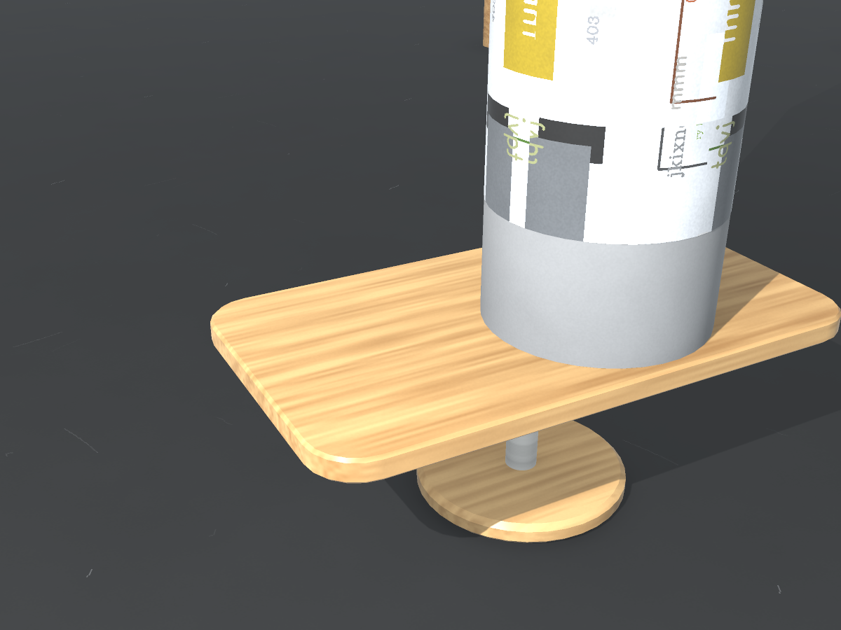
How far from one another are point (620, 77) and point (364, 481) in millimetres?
124

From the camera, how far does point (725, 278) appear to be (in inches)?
14.17

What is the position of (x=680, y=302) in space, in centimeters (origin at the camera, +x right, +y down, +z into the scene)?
(7.6, -0.4, 29.8)

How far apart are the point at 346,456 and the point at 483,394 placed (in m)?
0.048

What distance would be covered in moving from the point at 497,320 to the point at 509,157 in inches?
2.12

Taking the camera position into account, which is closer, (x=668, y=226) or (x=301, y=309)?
(x=668, y=226)

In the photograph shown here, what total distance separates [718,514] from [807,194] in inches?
13.91

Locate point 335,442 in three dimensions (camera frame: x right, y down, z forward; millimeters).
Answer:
(-22, 33, 267)

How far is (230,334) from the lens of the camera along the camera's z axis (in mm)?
320

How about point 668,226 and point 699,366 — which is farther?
point 699,366

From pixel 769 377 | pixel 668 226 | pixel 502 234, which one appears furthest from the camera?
pixel 769 377

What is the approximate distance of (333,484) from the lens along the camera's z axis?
14.39 inches

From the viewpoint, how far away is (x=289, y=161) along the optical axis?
0.696 metres

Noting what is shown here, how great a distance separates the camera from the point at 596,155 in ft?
0.899

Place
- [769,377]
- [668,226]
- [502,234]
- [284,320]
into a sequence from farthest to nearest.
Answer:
1. [769,377]
2. [284,320]
3. [502,234]
4. [668,226]

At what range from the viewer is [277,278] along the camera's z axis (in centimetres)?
52.3

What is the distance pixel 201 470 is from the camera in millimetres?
372

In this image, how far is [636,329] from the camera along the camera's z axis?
0.297 metres

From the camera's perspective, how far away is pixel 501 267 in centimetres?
30.9

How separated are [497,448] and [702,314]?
99 millimetres

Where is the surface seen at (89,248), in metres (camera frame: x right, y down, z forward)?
(-0.182, -0.037, 0.558)
